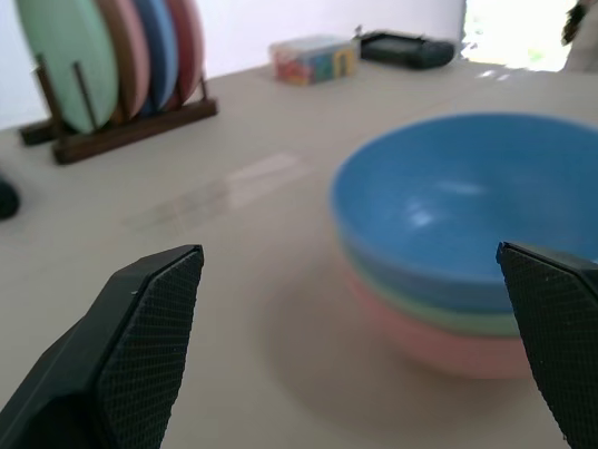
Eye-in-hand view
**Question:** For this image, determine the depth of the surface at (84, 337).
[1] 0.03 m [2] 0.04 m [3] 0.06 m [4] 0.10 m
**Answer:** 3

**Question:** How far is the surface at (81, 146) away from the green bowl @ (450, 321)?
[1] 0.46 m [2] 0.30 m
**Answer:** 1

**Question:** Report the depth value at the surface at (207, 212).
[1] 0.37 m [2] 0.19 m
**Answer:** 1

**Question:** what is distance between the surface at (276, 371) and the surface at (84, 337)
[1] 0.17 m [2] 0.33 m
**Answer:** 1

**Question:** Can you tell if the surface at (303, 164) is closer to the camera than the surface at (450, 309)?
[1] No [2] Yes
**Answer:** 1

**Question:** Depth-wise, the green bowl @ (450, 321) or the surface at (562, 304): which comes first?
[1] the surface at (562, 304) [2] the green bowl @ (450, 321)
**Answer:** 1

